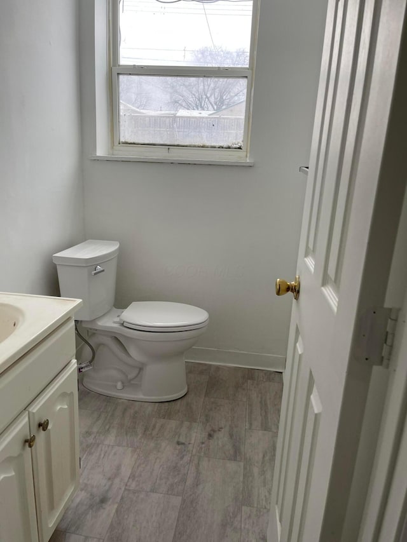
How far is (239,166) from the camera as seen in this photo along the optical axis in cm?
228

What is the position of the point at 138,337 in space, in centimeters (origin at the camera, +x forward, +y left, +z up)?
(205, 33, -34)

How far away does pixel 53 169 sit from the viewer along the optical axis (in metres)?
2.04

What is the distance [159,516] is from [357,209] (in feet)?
4.56

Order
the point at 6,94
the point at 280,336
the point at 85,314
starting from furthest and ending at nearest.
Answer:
the point at 280,336 → the point at 85,314 → the point at 6,94

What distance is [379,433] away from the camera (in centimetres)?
54

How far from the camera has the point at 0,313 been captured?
1237 millimetres

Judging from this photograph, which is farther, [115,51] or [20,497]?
[115,51]

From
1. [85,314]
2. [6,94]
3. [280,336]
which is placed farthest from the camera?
[280,336]

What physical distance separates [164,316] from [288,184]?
100 cm

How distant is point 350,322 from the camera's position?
0.56 metres

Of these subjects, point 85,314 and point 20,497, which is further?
point 85,314

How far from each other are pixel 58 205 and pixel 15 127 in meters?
0.50

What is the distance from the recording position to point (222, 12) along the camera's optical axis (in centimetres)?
224

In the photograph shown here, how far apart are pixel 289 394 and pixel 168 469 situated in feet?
2.68

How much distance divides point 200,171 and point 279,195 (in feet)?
1.55

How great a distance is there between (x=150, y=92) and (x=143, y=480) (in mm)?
2042

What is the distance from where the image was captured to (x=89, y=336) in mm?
2268

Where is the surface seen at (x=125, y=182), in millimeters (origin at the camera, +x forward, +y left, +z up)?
(2381, 456, 518)

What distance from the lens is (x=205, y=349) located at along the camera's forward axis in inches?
102

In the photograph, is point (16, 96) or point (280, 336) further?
point (280, 336)

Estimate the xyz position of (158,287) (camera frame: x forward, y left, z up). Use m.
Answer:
(2.52, 0.28, -0.10)

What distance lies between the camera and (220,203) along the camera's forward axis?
2344 mm
